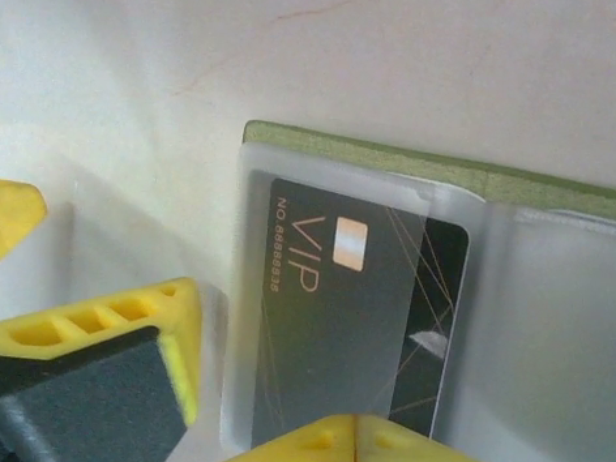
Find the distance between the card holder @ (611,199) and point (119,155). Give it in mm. 167mm
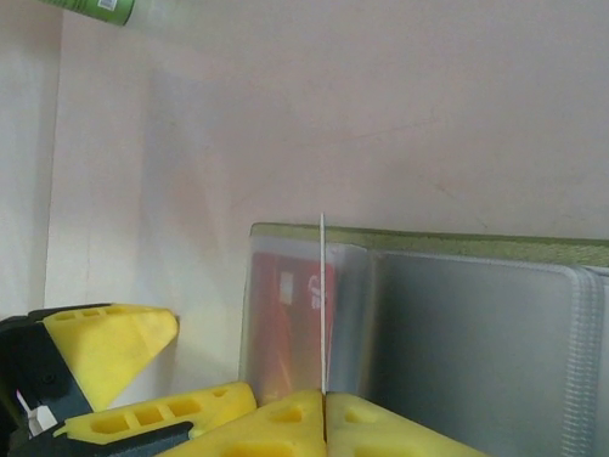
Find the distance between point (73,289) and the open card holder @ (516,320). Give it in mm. 451mm
